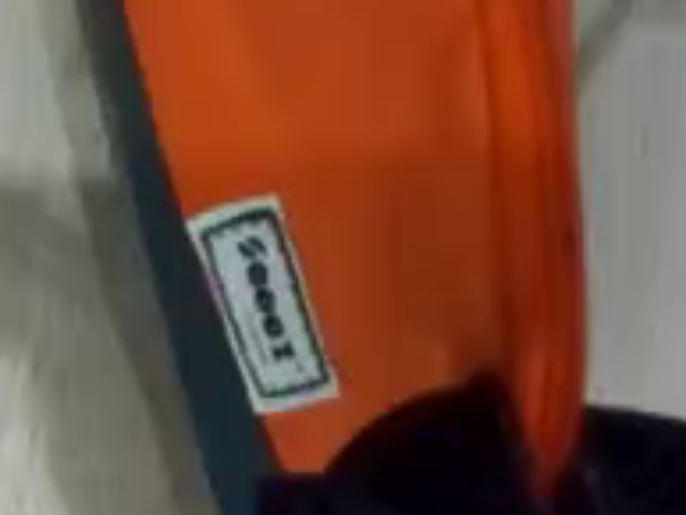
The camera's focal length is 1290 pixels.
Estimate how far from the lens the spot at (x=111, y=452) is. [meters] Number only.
0.265
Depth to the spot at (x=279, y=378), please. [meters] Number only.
0.221
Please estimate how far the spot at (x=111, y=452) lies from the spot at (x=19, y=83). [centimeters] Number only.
8.0
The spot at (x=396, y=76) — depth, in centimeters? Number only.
20.5
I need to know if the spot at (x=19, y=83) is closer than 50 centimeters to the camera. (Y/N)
Y
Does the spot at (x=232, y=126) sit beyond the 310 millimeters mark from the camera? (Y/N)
N
